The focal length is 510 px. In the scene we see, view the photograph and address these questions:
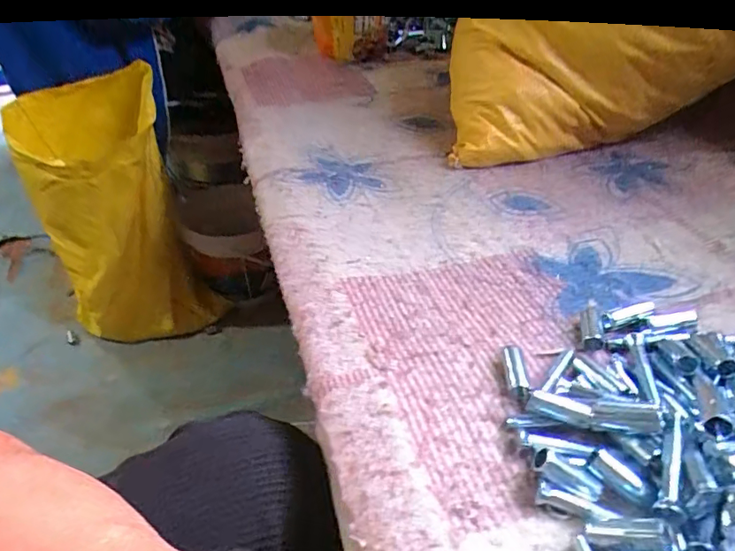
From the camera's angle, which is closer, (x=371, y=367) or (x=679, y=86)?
(x=371, y=367)

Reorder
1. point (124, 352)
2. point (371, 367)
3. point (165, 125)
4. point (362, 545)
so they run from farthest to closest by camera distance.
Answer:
point (165, 125)
point (124, 352)
point (371, 367)
point (362, 545)

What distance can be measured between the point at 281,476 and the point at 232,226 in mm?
876

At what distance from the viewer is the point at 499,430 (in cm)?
28.4

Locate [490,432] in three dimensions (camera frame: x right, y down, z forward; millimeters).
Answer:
(68, 87, 283)

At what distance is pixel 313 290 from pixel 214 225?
33.44 inches

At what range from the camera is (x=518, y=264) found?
0.402 m

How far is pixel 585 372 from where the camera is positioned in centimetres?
31.1

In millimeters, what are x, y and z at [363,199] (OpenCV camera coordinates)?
(-3, -71, 477)

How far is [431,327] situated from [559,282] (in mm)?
112

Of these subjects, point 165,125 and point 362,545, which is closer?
point 362,545

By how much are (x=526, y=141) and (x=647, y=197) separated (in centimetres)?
12.1

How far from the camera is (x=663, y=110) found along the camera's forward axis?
0.502 meters

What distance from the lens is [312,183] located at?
509 mm

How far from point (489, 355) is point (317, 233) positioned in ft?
0.580

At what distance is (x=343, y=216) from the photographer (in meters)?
0.454

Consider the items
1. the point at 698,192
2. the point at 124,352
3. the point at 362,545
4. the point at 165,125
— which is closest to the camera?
the point at 362,545

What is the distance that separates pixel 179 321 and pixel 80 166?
366 mm

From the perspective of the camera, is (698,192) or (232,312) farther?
(232,312)

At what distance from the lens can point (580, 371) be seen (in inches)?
12.18

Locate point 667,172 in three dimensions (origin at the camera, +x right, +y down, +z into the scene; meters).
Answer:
(0.287, -0.098, 0.490)

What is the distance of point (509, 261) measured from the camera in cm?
40.3

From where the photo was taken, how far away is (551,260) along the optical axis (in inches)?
16.02
